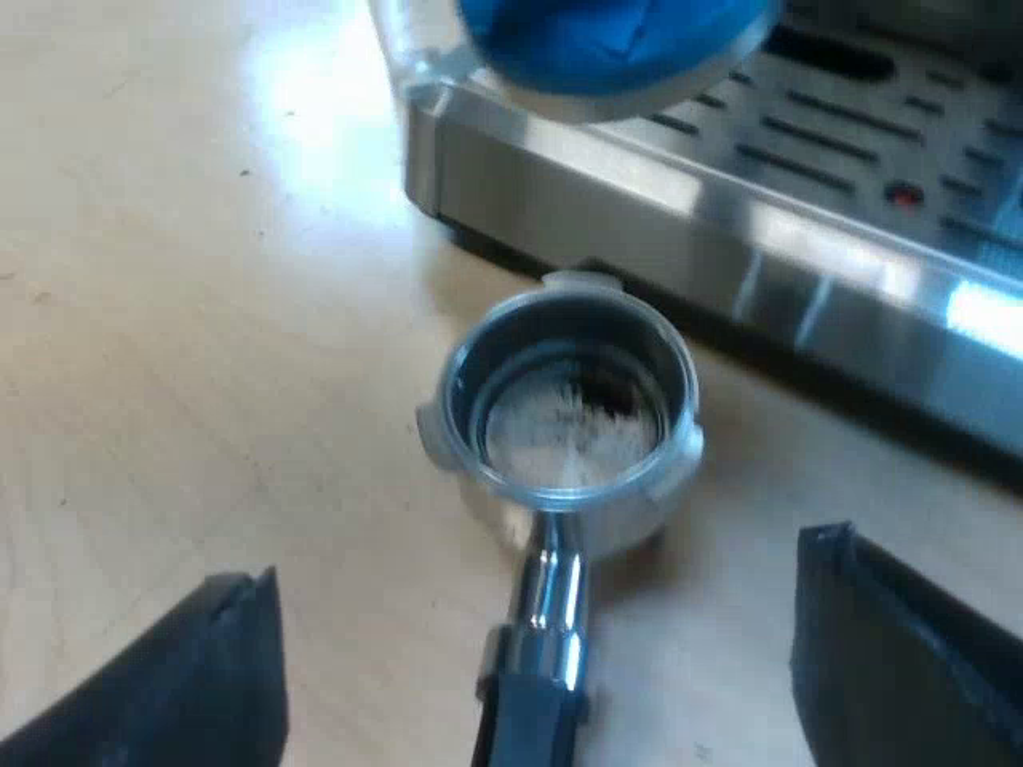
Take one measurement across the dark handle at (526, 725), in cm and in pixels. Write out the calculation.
Real size ~ 2.0 cm
Edges: (481, 717), (574, 734)
Size in pixels = sqrt((574 - 481)**2 + (734 - 717)**2) = 95 px
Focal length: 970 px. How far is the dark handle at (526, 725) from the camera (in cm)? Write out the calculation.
Distance from the camera = focal length * real size / size in pixels = 970 * 2.0 / 95 = 20.4 cm
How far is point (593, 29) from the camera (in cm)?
13.8
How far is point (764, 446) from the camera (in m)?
0.29
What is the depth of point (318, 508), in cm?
28.6
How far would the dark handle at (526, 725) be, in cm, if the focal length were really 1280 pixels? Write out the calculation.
Distance from the camera = focal length * real size / size in pixels = 1280 * 2.0 / 95 = 26.9 cm
